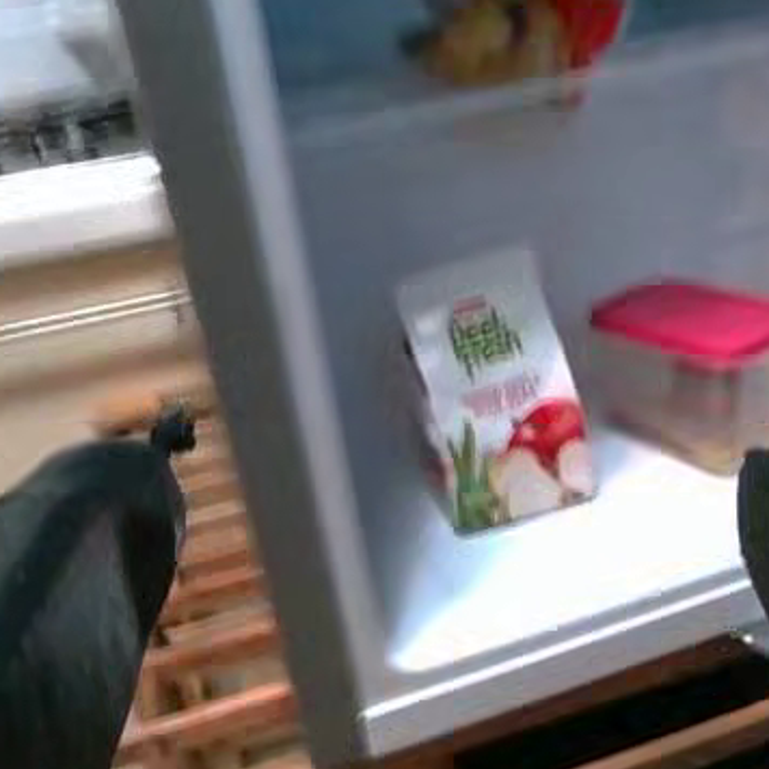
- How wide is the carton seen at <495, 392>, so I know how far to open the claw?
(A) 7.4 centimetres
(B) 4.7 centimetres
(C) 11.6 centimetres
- (A) 7.4 centimetres
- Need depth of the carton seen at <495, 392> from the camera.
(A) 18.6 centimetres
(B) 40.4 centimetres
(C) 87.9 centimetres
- (B) 40.4 centimetres
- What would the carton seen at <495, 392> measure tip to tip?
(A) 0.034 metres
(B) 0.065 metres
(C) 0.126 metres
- (C) 0.126 metres
